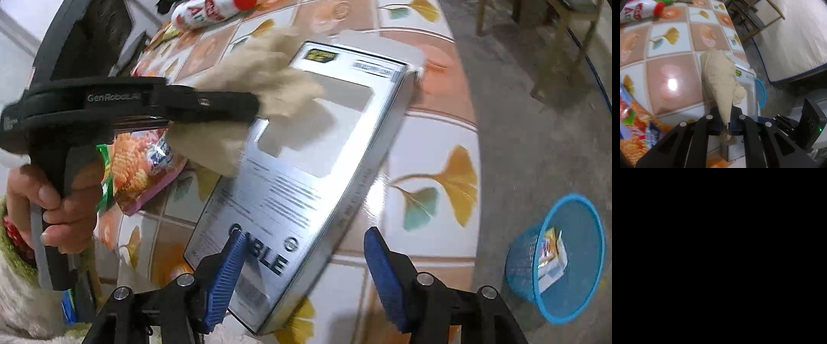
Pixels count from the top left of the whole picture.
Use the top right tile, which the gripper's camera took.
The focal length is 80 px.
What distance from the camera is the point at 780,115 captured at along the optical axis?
0.182 m

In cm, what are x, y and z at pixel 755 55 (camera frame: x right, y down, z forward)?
(49.3, -43.2, 117.4)

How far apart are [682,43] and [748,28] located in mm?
1563

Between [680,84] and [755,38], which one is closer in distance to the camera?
[680,84]

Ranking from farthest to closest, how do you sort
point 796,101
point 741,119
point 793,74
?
point 796,101, point 793,74, point 741,119

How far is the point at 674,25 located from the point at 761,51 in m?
1.346

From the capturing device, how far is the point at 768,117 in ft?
3.367

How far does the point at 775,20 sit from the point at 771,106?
1203 millimetres

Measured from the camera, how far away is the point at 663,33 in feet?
0.387

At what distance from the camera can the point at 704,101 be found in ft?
0.455

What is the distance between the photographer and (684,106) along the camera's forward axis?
119mm

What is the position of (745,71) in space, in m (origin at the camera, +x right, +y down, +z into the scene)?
(0.048, -0.027, 0.177)

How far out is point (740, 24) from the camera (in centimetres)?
118.1

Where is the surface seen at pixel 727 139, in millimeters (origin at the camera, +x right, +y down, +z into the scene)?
(4, 67, 86)

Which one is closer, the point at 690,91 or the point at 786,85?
the point at 690,91

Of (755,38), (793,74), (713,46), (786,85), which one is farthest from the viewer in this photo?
(786,85)

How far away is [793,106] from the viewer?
1885 mm

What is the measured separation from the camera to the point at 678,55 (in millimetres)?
131

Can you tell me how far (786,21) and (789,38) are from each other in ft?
0.908

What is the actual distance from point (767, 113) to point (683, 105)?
1.197 meters

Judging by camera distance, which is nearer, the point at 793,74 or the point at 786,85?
the point at 793,74

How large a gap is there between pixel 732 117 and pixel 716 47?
0.154 meters

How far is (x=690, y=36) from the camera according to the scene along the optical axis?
0.498 feet
